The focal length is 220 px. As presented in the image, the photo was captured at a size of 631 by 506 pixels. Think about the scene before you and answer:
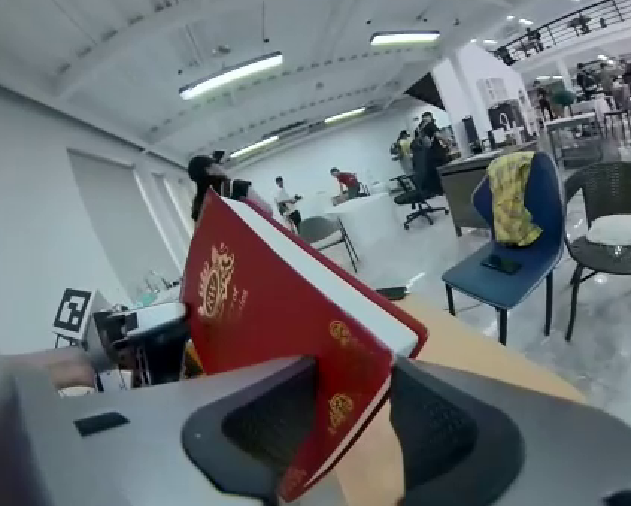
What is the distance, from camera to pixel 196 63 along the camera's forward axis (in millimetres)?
2027

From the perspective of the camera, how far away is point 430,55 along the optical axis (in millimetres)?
3240

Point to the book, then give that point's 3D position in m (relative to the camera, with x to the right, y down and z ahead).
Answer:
[281,318], at (-0.021, 0.039, 0.132)

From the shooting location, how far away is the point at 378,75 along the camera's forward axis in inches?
154.33

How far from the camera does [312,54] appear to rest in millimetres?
2740

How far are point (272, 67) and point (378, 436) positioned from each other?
400.1cm

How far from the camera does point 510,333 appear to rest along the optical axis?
0.84 m

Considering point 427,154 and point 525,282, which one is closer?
point 525,282

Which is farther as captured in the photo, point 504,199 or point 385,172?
point 385,172

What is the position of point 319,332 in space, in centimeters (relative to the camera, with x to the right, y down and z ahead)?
(0.2, 4.1, 11.5)

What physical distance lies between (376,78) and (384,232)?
3.66 m

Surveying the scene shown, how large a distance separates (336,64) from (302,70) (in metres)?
0.62

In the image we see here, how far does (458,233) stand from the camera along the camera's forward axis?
6.606ft

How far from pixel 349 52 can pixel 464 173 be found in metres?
3.05

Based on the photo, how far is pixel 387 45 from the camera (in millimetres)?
2892

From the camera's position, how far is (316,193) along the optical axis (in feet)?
16.58

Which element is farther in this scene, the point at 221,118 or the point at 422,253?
the point at 221,118

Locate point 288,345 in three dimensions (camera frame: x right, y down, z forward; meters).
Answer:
(-0.017, 0.054, 0.128)
